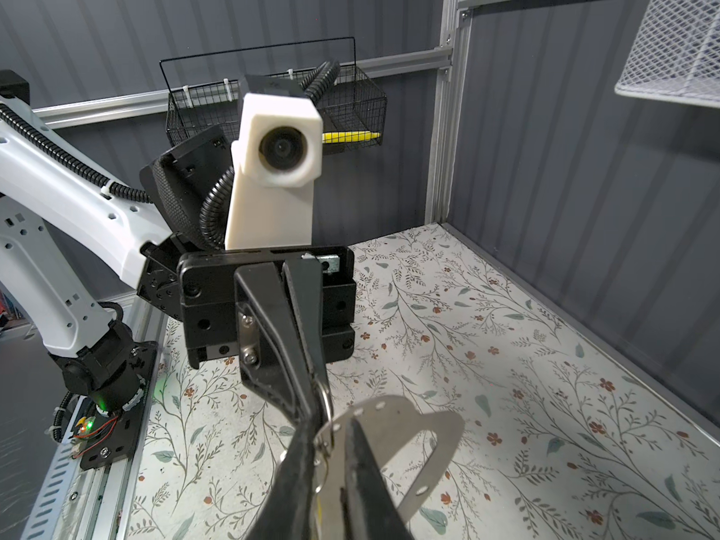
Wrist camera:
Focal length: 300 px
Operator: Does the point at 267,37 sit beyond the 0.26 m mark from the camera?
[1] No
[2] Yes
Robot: [2] Yes
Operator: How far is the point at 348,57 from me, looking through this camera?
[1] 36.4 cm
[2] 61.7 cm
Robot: [2] 61.7 cm
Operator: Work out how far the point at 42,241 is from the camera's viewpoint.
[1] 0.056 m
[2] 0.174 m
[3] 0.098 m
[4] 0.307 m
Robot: [4] 0.307 m
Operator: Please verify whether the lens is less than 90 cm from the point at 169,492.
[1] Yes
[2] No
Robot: [1] Yes
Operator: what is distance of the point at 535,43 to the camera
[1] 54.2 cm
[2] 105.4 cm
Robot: [1] 54.2 cm
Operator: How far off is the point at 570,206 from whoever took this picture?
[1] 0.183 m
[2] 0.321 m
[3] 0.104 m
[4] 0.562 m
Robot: [4] 0.562 m
